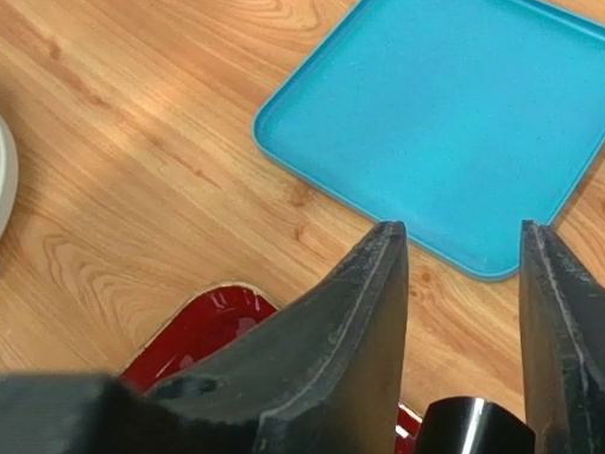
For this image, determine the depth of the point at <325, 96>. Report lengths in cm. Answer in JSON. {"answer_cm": 48.0}
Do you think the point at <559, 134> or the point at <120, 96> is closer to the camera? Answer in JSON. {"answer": "point at <559, 134>"}
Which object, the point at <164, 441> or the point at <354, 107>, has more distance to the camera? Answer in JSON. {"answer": "point at <354, 107>"}
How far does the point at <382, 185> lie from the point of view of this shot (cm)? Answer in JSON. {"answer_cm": 44.5}
